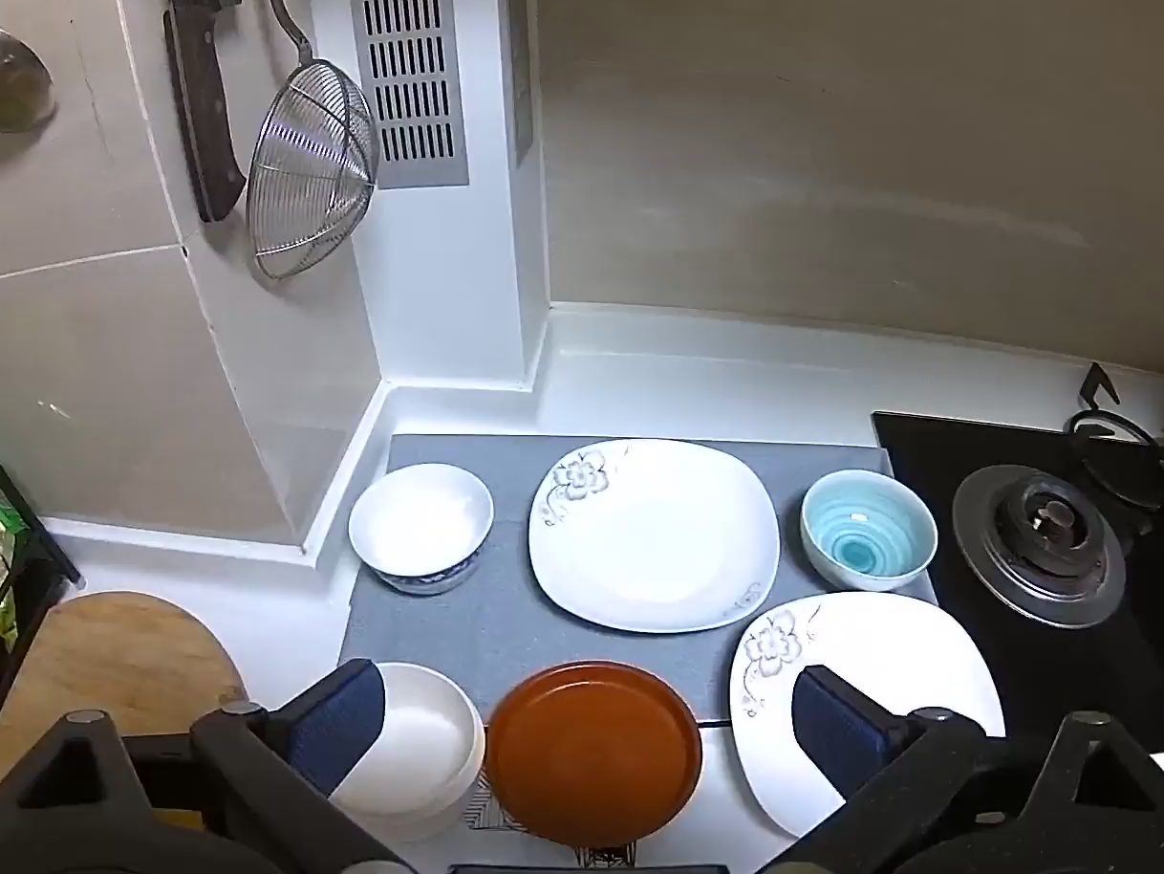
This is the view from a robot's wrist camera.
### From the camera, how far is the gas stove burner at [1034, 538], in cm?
56.0 centimetres

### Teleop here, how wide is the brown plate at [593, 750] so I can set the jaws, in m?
0.149 metres

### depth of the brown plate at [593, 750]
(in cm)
47.8 centimetres

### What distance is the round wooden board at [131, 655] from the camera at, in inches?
20.0 inches

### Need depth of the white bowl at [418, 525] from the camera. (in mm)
555 millimetres

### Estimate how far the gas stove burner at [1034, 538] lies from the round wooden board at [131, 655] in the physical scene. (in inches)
31.5 inches

